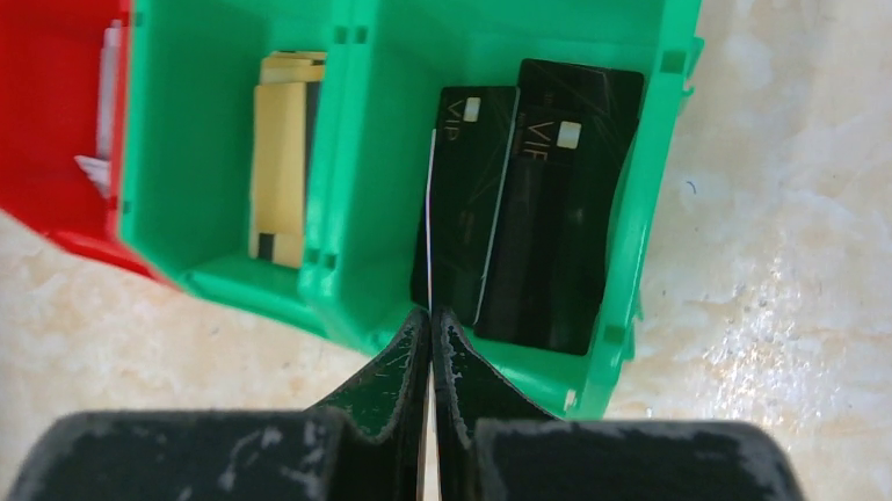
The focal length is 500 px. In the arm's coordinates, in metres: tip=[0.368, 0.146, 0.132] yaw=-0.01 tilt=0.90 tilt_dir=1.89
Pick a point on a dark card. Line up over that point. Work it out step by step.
Dark card: pixel (463, 222)
Spot straight below the gripper: (506, 286)
Offset right in the picture ≈ -0.020 m
Offset up in the picture ≈ 0.030 m
Picture right, in the arm's axes = (cos(yaw), sin(yaw)) = (cos(-0.01), sin(-0.01)) = (1.000, -0.010)
Picture up, in the arm's axes = (-sin(yaw), cos(yaw)) = (0.010, 1.000)
Move = offset right × picture right + offset up × picture up = -0.020 × (1.000, -0.010) + 0.030 × (0.010, 1.000) = (-0.020, 0.030) m
New position = tip + move = (0.368, 0.146) + (-0.020, 0.030) = (0.348, 0.176) m
Length of the move = √((-0.020)² + 0.030²) = 0.036 m
Lined up before moving (within 0.02 m)? 0.036 ≥ 0.02, so no
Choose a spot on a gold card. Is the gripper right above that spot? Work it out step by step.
Gold card: pixel (281, 162)
Spot straight below the gripper: (506, 286)
Offset right in the picture ≈ -0.134 m
Offset up in the picture ≈ 0.063 m
Picture right, in the arm's axes = (cos(yaw), sin(yaw)) = (cos(-0.01), sin(-0.01)) = (1.000, -0.010)
Picture up, in the arm's axes = (-sin(yaw), cos(yaw)) = (0.010, 1.000)
Move = offset right × picture right + offset up × picture up = -0.134 × (1.000, -0.010) + 0.063 × (0.010, 1.000) = (-0.133, 0.064) m
New position = tip + move = (0.368, 0.146) + (-0.133, 0.064) = (0.235, 0.210) m
Length of the move = √((-0.133)² + 0.064²) = 0.148 m
Lined up (within 0.02 m)? 0.148 ≥ 0.02, so no
